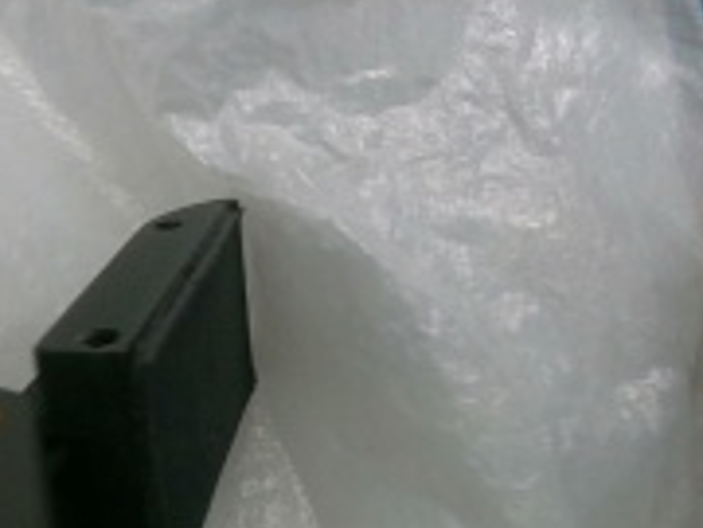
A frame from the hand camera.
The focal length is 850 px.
Between the point at (87, 471) and the point at (248, 76), the more distant from the lens is the point at (248, 76).
The distance of the point at (87, 471) from the point at (435, 103) is about 58 mm.
Of the point at (677, 209) and the point at (13, 471), the one farther from the camera is the point at (677, 209).
From where the picture was taken, the point at (435, 103) is about 105 mm away.
The point at (259, 95) and the point at (470, 510) are 57 mm apart.
